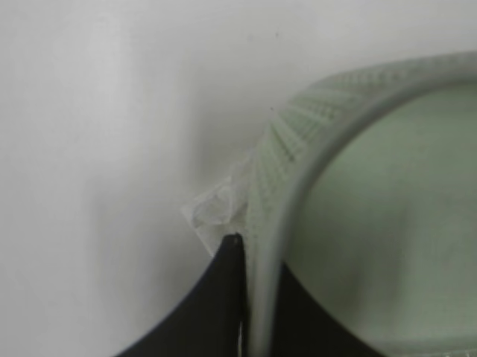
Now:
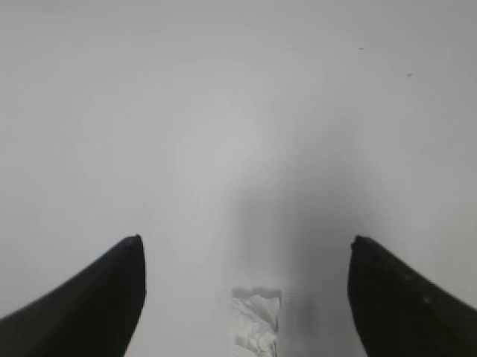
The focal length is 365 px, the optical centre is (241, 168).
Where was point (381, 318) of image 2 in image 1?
on the gripper
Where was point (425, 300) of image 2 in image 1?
on the gripper
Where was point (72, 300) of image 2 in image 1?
on the gripper
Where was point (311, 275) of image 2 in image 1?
out of view
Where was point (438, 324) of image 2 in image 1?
on the gripper
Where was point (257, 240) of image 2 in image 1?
out of view
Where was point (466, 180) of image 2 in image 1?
out of view
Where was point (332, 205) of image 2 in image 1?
out of view
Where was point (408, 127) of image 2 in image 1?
out of view
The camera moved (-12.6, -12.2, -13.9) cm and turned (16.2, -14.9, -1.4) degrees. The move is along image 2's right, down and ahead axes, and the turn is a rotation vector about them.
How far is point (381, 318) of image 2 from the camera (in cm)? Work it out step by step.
Match in image 1: it moves with the camera, so can't triangulate
Depth ≈ 9.6 cm
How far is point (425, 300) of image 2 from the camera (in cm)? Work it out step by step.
Match in image 1: it moves with the camera, so can't triangulate
Depth ≈ 8.1 cm
